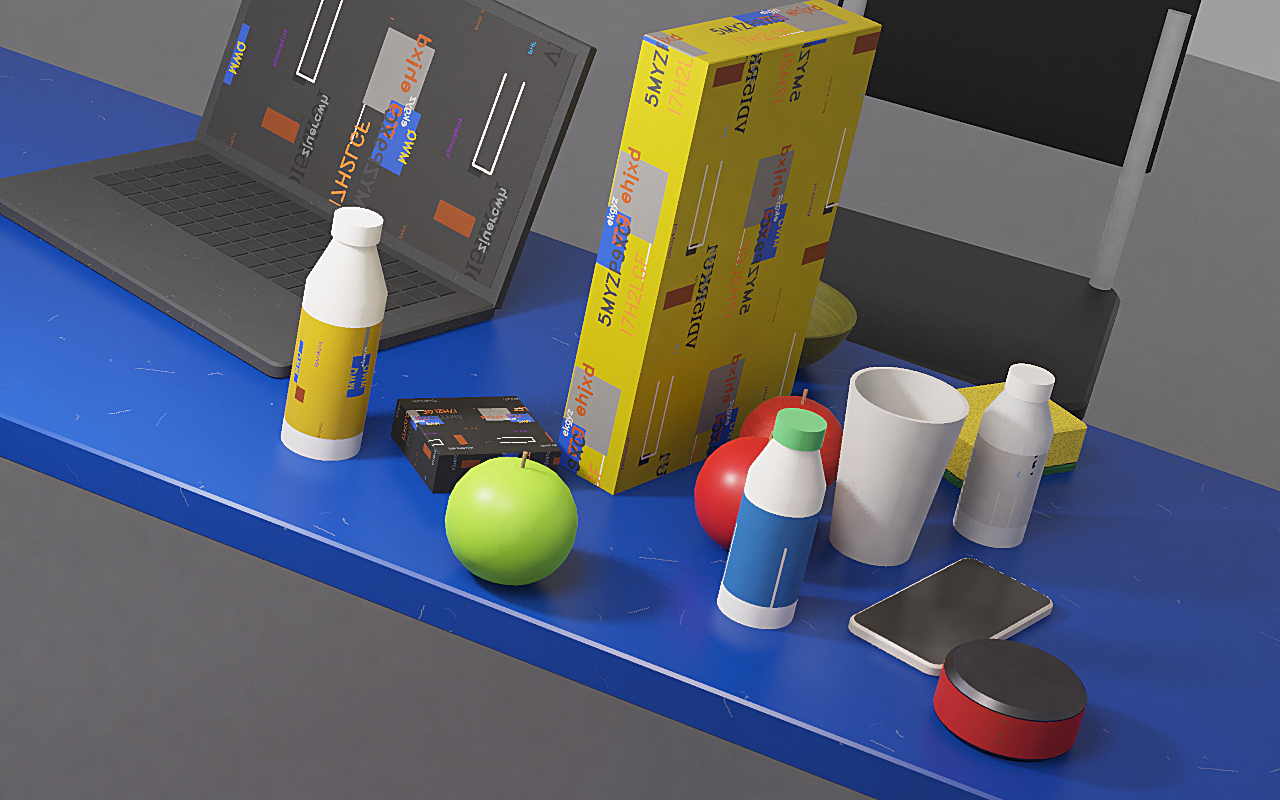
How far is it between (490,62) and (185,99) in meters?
2.839

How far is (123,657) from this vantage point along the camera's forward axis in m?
3.245

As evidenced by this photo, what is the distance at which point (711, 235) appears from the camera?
1810 millimetres

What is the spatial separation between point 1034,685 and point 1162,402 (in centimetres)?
288.1

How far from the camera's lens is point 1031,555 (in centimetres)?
189.4

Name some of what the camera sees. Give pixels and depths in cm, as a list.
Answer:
- cup (892, 461): 179.7 cm
- box (713, 235): 181.2 cm

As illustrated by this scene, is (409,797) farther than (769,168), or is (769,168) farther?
(409,797)

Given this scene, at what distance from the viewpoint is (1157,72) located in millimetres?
3460

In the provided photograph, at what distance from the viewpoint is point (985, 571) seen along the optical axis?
184.2 centimetres

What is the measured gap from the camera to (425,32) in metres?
2.091

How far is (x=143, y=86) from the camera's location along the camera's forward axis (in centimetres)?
482.3

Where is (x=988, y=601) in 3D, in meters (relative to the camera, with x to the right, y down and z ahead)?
(0.217, 0.125, 1.806)

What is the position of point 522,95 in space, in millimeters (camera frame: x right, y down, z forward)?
(-83, -214, 2040)

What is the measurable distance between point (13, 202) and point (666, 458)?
518mm

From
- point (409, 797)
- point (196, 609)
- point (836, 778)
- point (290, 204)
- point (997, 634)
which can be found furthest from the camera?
point (196, 609)

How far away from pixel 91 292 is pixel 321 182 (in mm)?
240

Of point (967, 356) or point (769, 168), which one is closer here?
point (769, 168)

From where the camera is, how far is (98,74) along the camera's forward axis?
190.22 inches
